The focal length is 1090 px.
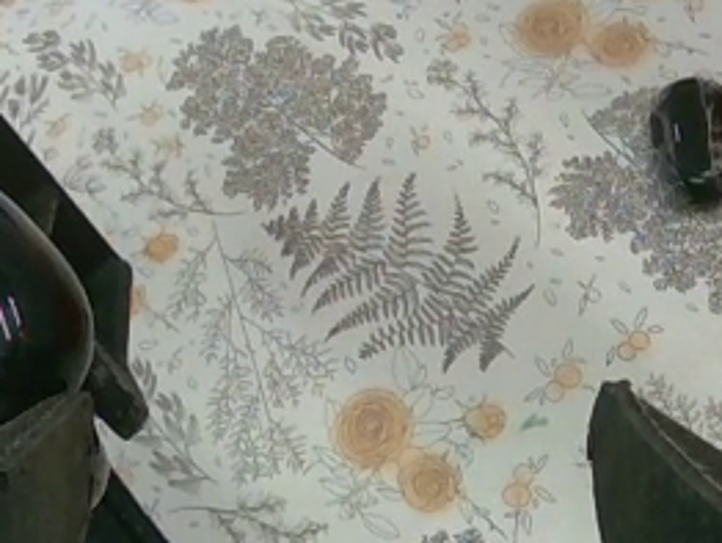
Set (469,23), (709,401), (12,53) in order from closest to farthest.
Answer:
(709,401), (469,23), (12,53)

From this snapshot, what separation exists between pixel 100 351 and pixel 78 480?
1.26 inches

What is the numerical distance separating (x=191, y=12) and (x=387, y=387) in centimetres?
29.4

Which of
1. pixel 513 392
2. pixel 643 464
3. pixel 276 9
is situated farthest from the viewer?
pixel 276 9

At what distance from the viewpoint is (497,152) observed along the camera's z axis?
1.873 feet

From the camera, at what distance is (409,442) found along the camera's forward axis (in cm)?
52.4

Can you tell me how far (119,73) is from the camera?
0.689 m

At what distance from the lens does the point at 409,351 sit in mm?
543

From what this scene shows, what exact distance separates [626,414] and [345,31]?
20.95 inches

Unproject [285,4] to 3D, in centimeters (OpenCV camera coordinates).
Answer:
(-4.6, -16.4, 66.4)

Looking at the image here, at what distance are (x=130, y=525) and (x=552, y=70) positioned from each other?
32.6cm

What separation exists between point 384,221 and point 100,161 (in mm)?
196

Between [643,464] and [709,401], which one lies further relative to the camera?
[709,401]

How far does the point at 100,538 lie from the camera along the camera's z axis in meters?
0.558

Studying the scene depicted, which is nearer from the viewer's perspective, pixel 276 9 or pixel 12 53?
pixel 276 9

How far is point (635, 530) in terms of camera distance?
126 mm

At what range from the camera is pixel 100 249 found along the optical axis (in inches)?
9.45

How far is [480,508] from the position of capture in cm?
49.9

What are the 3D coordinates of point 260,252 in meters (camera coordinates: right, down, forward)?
(-0.055, -0.011, 0.597)

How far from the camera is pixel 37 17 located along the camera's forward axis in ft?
2.421

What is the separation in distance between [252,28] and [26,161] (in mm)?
460

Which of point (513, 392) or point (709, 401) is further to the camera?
point (513, 392)

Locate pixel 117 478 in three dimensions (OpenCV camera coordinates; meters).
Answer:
(-0.129, 0.110, 0.573)
